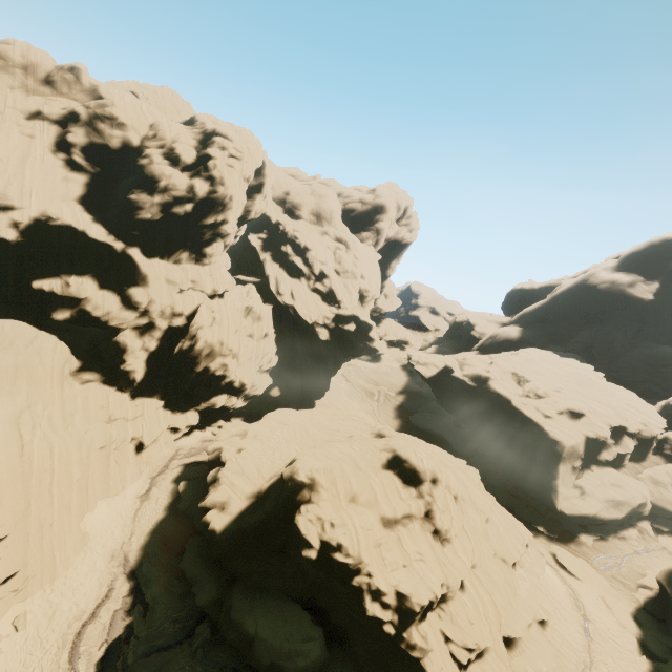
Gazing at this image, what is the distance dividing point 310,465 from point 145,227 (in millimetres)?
32249

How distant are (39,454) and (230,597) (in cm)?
1553

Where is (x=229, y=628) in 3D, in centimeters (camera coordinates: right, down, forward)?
(-654, 1794, 2061)

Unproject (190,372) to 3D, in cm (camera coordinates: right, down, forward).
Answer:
(-1716, 428, 3966)

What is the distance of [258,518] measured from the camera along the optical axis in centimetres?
2242

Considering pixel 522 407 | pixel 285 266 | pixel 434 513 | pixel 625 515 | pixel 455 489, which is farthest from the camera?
pixel 285 266

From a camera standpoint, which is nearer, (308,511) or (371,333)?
(308,511)

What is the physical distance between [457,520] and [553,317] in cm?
7203

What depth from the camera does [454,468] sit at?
1209 inches

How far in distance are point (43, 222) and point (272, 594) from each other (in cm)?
3910

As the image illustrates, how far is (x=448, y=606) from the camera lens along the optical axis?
20859mm

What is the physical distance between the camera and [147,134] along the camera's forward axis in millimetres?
39688

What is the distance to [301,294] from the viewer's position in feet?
190

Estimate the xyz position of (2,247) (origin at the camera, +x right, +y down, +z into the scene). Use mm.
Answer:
(-32215, -8574, 32469)

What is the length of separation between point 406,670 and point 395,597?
3.76m

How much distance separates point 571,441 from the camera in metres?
42.8

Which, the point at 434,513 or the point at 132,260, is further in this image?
the point at 132,260

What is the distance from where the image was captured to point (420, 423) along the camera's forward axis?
6400 centimetres

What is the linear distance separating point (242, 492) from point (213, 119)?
150 ft

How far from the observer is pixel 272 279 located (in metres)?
57.3

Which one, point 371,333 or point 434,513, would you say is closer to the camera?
point 434,513

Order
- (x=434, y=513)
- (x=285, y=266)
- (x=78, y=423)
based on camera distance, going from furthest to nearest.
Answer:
(x=285, y=266) → (x=78, y=423) → (x=434, y=513)

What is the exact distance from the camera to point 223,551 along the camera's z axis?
22.8 meters
